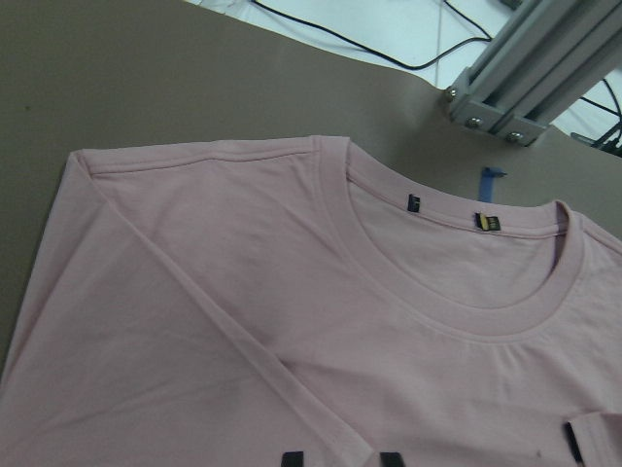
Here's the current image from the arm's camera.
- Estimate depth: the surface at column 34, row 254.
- The estimated depth of the surface at column 34, row 254 from the camera is 21.4 cm.
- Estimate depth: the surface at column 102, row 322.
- The estimated depth of the surface at column 102, row 322 from the camera is 20.9 cm.
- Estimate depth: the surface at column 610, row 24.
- The estimated depth of the surface at column 610, row 24 from the camera is 23.8 cm.
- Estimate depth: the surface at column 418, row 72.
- The estimated depth of the surface at column 418, row 72 from the camera is 49.4 cm.
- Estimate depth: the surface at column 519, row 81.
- The estimated depth of the surface at column 519, row 81 from the camera is 28.0 cm.
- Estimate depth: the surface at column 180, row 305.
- The estimated depth of the surface at column 180, row 305 from the camera is 22.2 cm.
